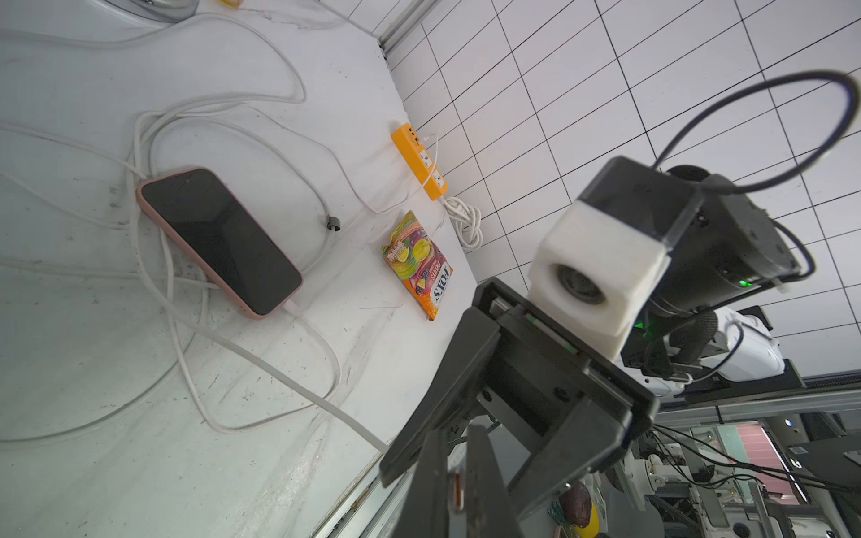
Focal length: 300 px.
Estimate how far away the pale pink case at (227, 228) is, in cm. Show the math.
Actual size ≈ 7.1 cm
Edges: (195, 261), (246, 210)
Apparent size = √((246 - 195)² + (261 - 210)²) = 72 px
Depth = focal length · actual size / apparent size = 300 · 7.1 / 72 = 29.6 cm
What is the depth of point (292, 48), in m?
0.485
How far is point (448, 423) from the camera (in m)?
0.149
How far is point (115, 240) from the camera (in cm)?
24.6
